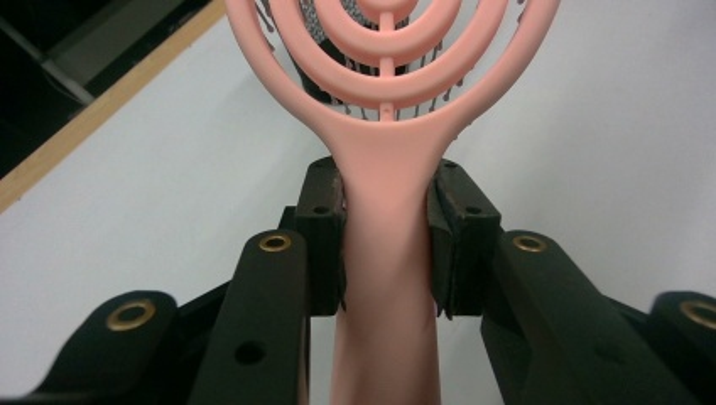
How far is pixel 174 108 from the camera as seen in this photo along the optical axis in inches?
12.42

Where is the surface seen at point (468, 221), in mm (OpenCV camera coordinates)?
(21, 4, 70)

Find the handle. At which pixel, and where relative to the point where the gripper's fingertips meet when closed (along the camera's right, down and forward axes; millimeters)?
(387, 252), offset (-3, 9, -31)

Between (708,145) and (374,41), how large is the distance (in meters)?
0.18

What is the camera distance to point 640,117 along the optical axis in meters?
0.19

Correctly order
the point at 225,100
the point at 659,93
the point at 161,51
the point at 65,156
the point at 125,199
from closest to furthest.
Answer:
the point at 659,93
the point at 125,199
the point at 225,100
the point at 65,156
the point at 161,51

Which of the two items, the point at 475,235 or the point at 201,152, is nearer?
the point at 475,235

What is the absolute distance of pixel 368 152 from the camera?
0.08 metres

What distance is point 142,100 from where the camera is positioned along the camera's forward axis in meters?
0.34

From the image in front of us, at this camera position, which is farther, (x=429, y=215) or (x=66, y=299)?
(x=66, y=299)

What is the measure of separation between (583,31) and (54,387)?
289 mm

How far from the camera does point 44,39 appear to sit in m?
1.31

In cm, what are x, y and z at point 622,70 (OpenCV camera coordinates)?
(14.9, -7.5, 20.6)

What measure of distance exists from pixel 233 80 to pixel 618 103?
0.911 ft

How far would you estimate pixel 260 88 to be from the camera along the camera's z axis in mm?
295

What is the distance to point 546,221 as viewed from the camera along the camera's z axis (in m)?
0.17

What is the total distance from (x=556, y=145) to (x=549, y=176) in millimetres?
20

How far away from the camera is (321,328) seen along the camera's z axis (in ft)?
0.57
